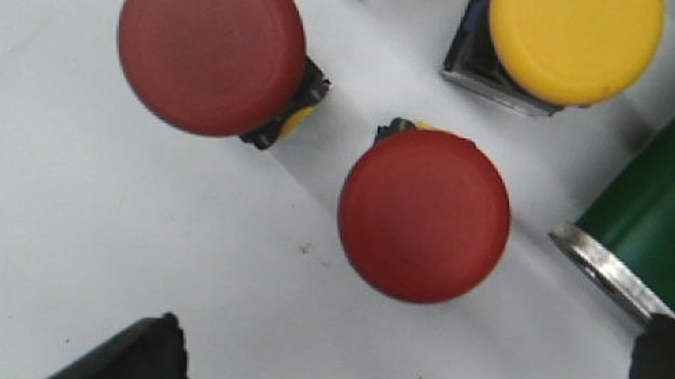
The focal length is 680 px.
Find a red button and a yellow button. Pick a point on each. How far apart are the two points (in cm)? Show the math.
Red button: pixel (210, 33), depth: about 14.0 cm
Yellow button: pixel (576, 8), depth: about 14.6 cm
Gap across the image: about 7.7 cm
Depth gap = 14.6 - 14.0 = 0.6 cm
Total distance = sqrt(gap across the image^2 + depth gap^2) = sqrt(7.7^2 + 0.6^2) = 7.7 cm
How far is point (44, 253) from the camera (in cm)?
21.4
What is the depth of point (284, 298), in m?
0.22
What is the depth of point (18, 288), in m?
0.21
